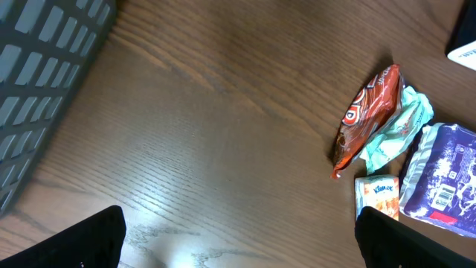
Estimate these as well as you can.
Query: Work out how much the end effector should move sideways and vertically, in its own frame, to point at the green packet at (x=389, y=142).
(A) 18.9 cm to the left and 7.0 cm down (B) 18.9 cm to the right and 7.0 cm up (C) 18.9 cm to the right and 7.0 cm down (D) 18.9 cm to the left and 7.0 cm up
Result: (C) 18.9 cm to the right and 7.0 cm down
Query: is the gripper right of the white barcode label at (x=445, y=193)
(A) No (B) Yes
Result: (A) No
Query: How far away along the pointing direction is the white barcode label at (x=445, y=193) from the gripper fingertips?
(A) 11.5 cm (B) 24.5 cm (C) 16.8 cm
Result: (C) 16.8 cm
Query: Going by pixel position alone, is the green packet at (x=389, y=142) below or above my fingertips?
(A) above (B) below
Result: (A) above
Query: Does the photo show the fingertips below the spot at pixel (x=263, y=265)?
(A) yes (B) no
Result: (B) no
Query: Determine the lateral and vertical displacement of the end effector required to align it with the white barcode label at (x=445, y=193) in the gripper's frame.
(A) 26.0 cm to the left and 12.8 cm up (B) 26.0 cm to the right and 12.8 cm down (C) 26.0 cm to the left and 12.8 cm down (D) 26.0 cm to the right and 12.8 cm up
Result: (B) 26.0 cm to the right and 12.8 cm down
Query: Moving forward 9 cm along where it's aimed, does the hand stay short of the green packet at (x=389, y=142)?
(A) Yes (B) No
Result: (A) Yes
